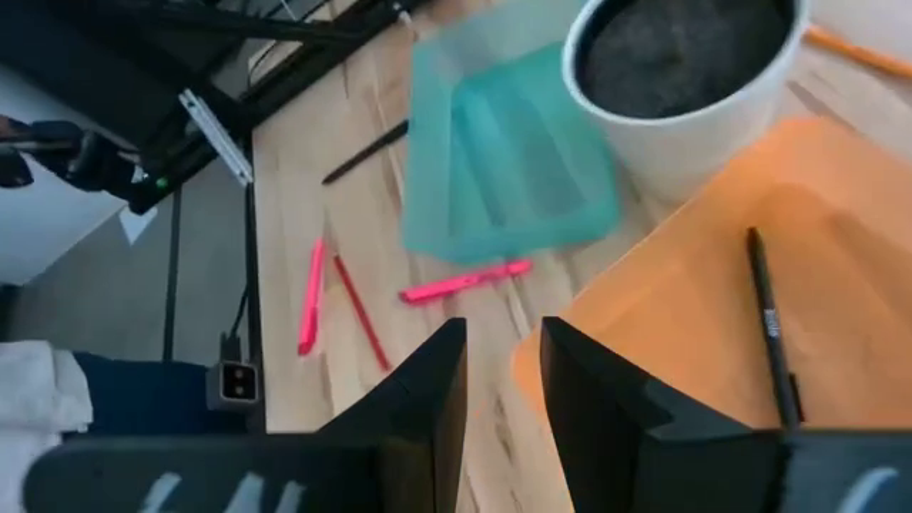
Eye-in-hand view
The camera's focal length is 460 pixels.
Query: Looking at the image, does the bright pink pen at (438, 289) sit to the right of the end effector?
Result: nope
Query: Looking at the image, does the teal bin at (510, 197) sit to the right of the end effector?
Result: yep
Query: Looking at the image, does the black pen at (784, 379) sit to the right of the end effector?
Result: yep
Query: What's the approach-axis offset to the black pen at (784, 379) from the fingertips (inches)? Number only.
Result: 6.0
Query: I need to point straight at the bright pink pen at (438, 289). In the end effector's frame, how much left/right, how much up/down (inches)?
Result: left 1.5, then down 5.3
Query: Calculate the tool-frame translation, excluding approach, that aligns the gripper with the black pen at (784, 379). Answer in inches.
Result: right 7.7, then down 4.8
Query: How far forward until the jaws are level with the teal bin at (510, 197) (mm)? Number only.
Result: 353
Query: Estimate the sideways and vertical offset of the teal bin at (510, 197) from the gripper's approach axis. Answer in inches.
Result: right 1.3, then down 2.0
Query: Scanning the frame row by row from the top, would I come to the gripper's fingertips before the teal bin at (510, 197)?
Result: nope
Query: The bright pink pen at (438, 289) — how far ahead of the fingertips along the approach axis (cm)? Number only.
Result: 31.5
